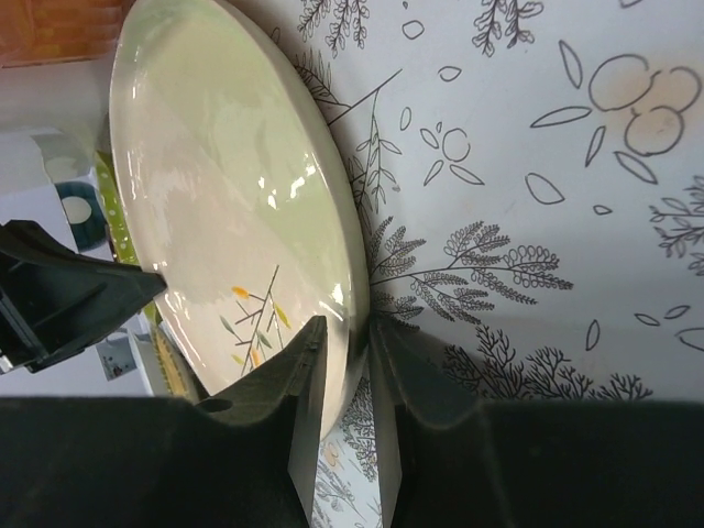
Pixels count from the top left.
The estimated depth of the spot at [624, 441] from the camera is 32 millimeters.
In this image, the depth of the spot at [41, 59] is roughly 230 millimeters.
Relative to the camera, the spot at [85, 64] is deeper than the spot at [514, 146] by 230 millimeters.
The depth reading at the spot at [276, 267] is 180 millimeters.
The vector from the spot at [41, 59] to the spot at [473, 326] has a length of 263 millimeters.
